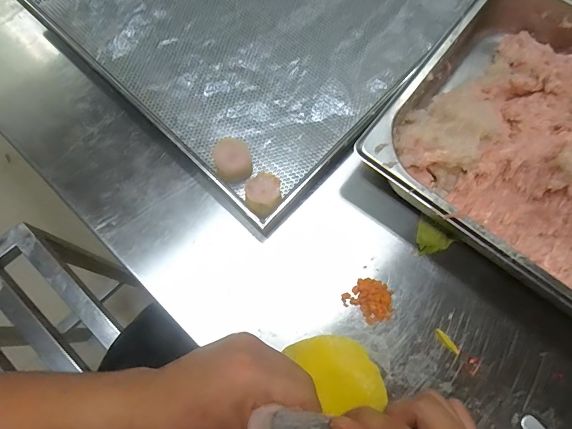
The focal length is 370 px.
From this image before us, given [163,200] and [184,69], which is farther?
[184,69]

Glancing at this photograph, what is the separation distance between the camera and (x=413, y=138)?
39.3 centimetres

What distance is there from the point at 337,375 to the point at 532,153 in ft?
0.971

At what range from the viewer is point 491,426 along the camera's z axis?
0.343 m

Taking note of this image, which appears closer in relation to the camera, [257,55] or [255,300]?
[255,300]

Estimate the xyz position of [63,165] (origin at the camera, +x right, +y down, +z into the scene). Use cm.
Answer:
(-24.8, -5.5, 40.9)

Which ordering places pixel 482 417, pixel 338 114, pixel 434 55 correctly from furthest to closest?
pixel 338 114, pixel 434 55, pixel 482 417

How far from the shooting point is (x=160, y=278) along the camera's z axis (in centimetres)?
36.6

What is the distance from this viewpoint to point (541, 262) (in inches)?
13.76

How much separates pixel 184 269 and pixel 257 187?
11.2cm

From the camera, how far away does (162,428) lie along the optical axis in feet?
0.689

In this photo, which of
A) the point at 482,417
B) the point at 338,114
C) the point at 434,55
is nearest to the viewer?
the point at 482,417

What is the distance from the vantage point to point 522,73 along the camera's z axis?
1.444ft

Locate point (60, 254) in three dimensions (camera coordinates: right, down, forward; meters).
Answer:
(-0.389, 0.068, 0.633)

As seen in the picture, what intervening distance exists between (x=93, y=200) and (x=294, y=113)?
9.66 inches

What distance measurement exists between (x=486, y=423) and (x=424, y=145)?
27.4cm

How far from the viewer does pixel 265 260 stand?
15.21 inches

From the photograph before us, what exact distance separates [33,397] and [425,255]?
0.355 meters

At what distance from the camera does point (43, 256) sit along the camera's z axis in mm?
581

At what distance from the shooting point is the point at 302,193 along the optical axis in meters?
0.395

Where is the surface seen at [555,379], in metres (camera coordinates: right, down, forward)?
(0.264, 0.161, 0.358)

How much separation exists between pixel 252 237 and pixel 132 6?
33.2 cm

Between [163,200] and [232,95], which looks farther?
[232,95]
